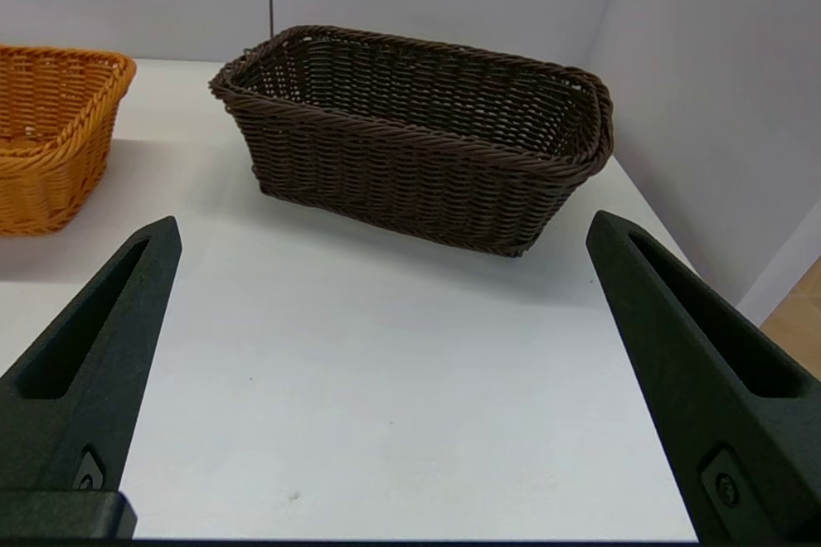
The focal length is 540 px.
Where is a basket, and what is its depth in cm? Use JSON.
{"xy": [437, 139], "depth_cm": 34.2}
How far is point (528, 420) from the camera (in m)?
0.298
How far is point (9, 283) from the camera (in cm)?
36.9
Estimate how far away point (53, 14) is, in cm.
67.1
